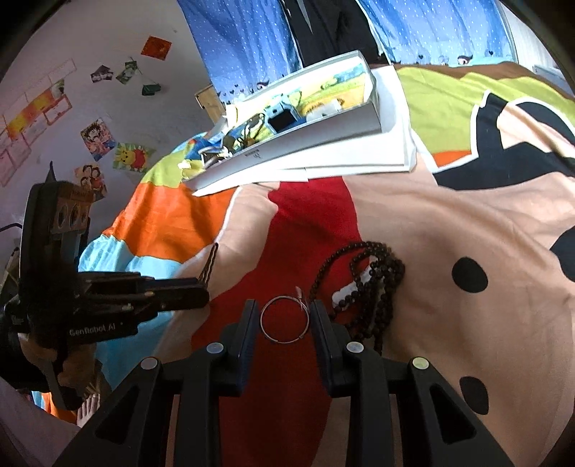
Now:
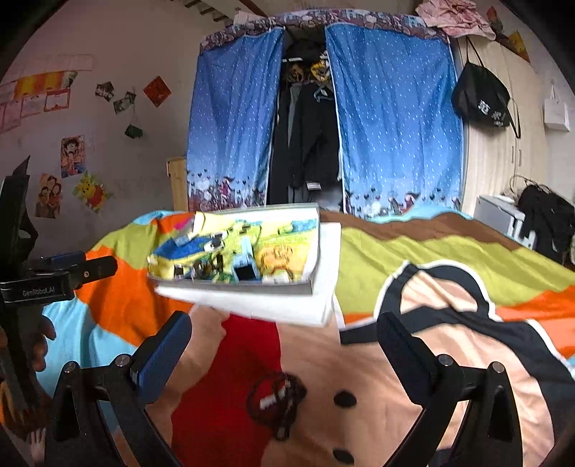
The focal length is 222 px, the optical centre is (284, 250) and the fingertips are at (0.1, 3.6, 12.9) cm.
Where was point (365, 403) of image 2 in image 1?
[499, 285]
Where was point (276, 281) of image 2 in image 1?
[324, 114]
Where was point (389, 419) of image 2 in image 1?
[534, 312]
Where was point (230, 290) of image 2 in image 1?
[271, 150]
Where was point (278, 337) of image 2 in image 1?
[349, 196]
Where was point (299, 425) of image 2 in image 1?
[398, 327]
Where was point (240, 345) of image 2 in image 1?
[299, 219]
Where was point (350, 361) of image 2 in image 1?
[462, 213]
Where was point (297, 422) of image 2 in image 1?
[395, 324]
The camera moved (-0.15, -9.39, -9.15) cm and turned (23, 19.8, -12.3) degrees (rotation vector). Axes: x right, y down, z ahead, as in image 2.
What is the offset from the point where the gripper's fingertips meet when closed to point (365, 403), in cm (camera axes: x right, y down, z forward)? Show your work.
Match in image 1: (499, 285)
Lens distortion: too large to triangulate
Depth by eye ~ 20.5 cm
Right of the camera ~ 9.8 cm
Down from the camera ~ 18.4 cm
From the fingertips = (right, down, depth) - fingertips = (9.8, 18.4, 20.5) - (0.1, 3.6, 12.9) = (9.7, 14.8, 7.6) cm
If I closed now, would that point be between the fingertips? no
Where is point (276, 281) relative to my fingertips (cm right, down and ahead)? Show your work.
Match in image 1: (324, 114)
Lens distortion: too large to triangulate
Depth by eye ~ 33.4 cm
Right of the camera = (x - centre x) * depth / focal length = (276 - 284) * 33.4 / 222 = -1.2 cm
Down from the camera = (y - centre y) * depth / focal length = (281 - 250) * 33.4 / 222 = 4.7 cm
From the fingertips = (right, down, depth) - fingertips = (-1.2, 4.7, 33.4) - (0.1, 3.6, 12.9) = (-1.3, 1.1, 20.5) cm
If I closed now, would that point be between the fingertips? no
